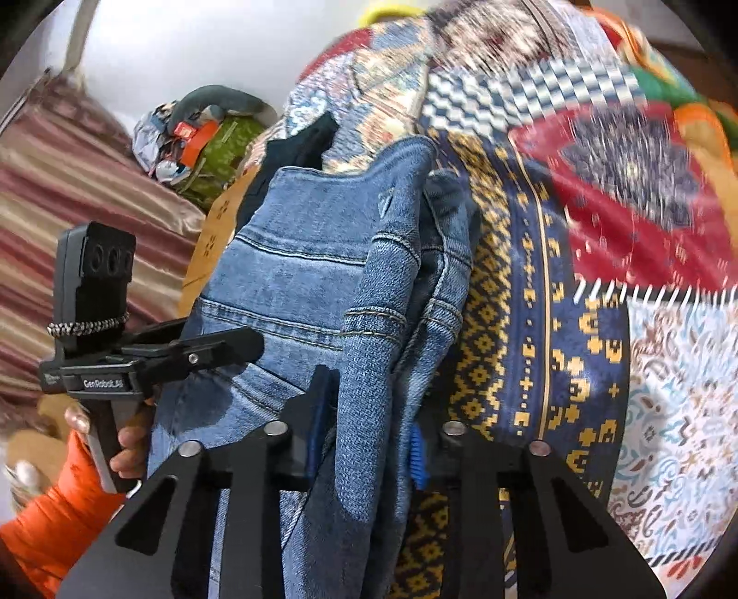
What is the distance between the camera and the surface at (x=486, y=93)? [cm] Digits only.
22.1
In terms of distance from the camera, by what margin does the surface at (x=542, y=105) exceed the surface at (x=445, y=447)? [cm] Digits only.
11.6
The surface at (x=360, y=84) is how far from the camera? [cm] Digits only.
42.0
